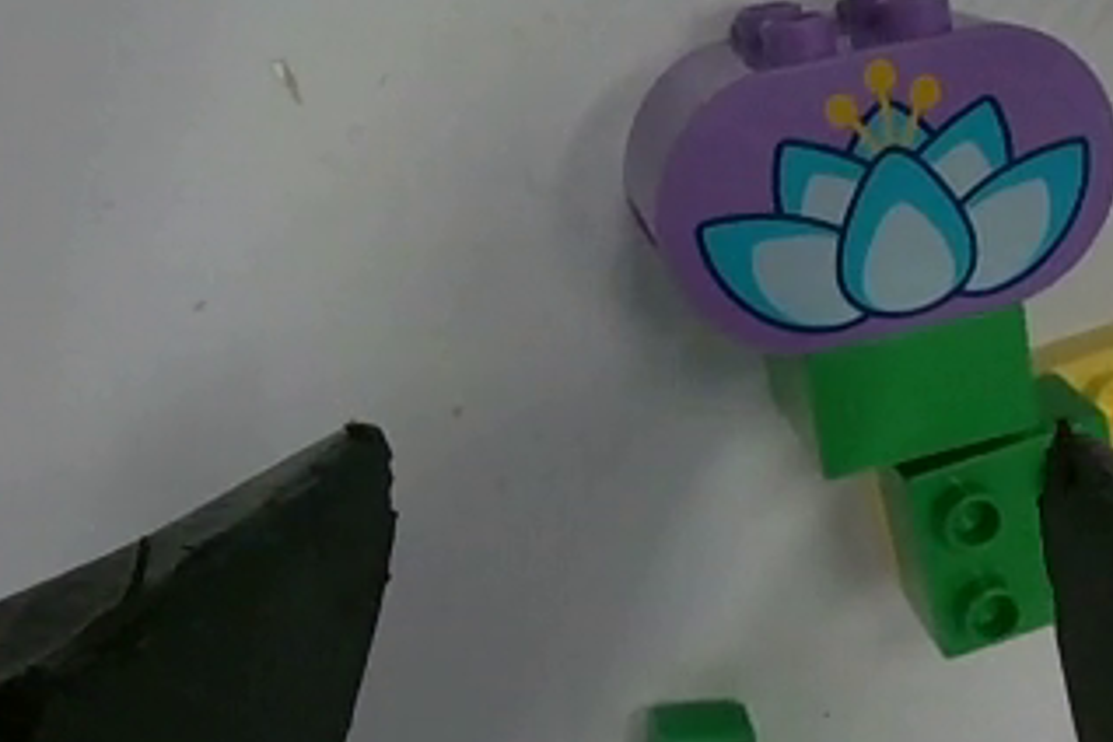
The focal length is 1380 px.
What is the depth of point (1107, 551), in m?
0.12
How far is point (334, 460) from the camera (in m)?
0.13
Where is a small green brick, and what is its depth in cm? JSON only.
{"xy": [936, 386], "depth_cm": 18.9}
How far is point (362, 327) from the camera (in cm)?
20.1
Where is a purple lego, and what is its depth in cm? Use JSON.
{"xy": [883, 173], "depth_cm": 17.8}
